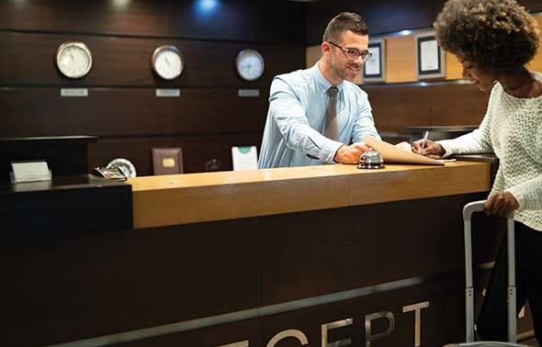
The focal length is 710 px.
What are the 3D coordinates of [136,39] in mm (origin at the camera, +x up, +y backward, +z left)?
(1276, -6743, 1274)

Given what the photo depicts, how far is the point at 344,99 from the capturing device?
336cm

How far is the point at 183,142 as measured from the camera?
7.05 meters

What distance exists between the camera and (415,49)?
6.26 m

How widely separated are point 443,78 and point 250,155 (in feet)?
7.38

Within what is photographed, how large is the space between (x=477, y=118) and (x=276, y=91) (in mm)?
3102

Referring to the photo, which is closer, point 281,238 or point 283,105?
point 281,238

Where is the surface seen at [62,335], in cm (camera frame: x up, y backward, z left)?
(-42, -188, 54)

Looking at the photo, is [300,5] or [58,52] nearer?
[58,52]

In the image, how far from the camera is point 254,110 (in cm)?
750

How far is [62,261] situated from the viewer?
1859mm

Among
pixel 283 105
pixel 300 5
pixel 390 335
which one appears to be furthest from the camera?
pixel 300 5

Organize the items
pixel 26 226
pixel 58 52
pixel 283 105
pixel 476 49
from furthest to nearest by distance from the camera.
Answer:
pixel 58 52 > pixel 283 105 > pixel 476 49 > pixel 26 226

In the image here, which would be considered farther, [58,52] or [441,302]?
[58,52]

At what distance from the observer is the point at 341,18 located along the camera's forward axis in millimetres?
3091

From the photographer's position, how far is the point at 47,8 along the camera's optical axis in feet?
20.8

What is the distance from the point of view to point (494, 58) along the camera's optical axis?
2.11 m

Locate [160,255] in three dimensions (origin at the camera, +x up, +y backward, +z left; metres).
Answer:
(-0.23, -2.00, 0.31)

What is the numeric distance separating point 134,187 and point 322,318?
79 cm

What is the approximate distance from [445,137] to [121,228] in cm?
166

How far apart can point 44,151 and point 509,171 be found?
1447 millimetres

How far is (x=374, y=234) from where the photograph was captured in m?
2.41

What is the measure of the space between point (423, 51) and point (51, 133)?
3406mm
